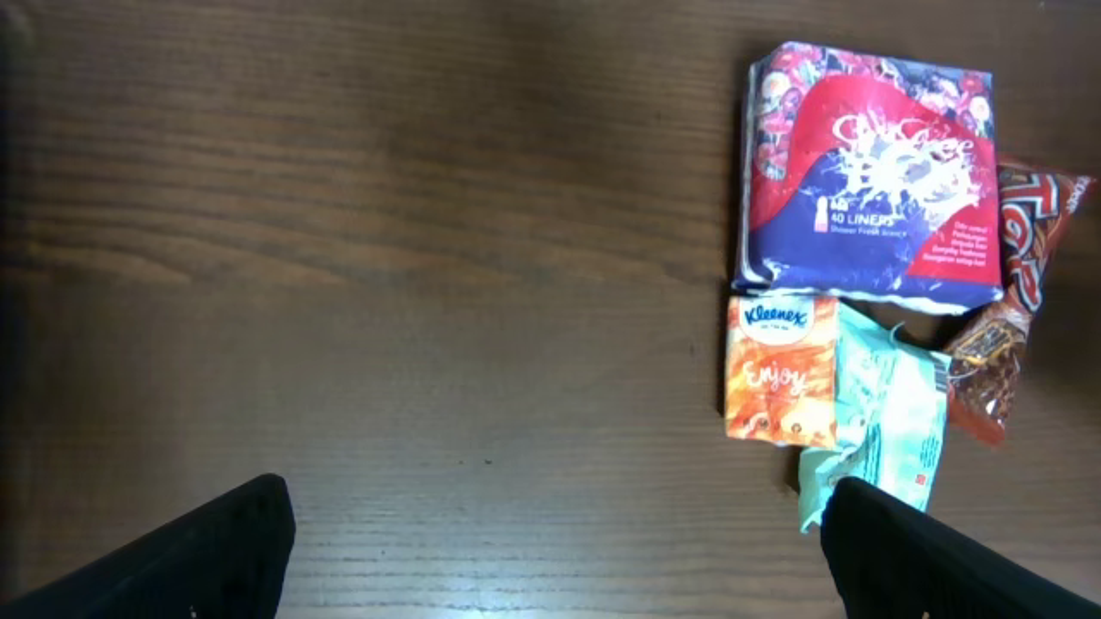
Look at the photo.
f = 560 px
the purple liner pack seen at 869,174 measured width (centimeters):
12.7
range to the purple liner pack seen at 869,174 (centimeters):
26.4
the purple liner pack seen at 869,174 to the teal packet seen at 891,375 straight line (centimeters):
10.3
